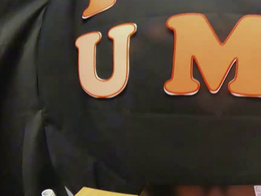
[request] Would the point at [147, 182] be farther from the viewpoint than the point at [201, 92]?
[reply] Yep
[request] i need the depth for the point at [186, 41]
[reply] Around 22.9 in
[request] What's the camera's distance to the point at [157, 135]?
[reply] Around 25.8 in
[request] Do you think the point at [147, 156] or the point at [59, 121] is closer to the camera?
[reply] The point at [147, 156]
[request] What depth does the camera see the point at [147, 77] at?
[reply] Around 25.5 in
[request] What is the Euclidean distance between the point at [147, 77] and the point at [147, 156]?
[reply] Around 12.5 in
